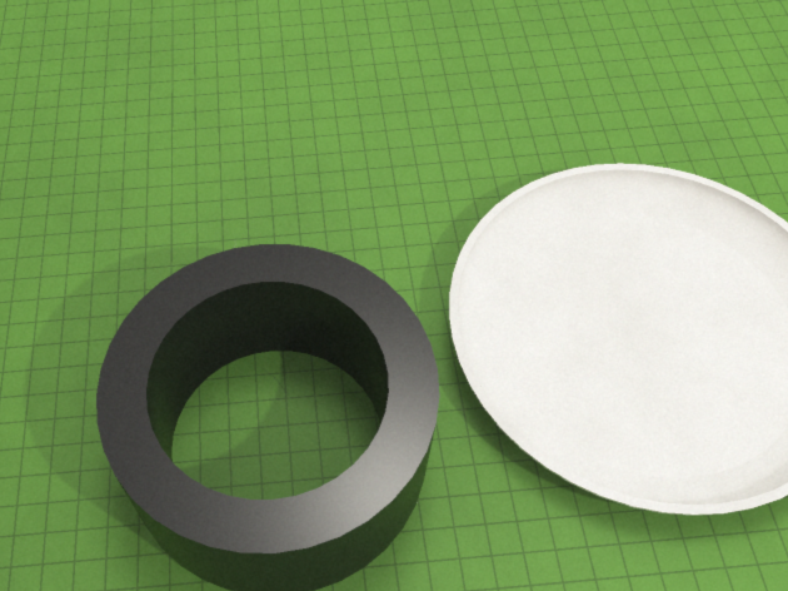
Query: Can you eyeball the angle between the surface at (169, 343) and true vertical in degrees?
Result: 1
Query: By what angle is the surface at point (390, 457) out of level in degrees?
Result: 0
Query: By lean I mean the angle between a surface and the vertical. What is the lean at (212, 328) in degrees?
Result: 0
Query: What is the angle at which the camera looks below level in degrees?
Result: 57
